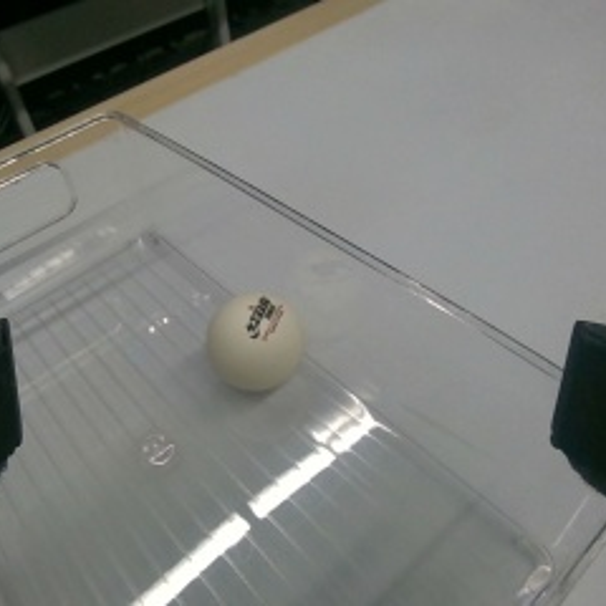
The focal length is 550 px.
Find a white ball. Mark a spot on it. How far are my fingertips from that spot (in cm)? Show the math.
Where the fingertips would meet: at (284, 339), depth ~ 11.4 cm
White ball: at (253, 342), depth ~ 21.8 cm
Ahead = object depth - fingertip depth = 21.8 - 11.4 = 10.4 cm
Right of the fingertips ~ -0.3 cm
Down from the fingertips ~ 0.8 cm
Total distance = sqrt(ahead**2 + right**2 + down**2) = sqrt(10.4**2 + (-0.3)**2 + 0.8**2) = 10.4 cm
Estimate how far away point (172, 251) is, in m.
0.315
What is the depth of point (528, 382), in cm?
22.9
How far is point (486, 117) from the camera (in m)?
0.370
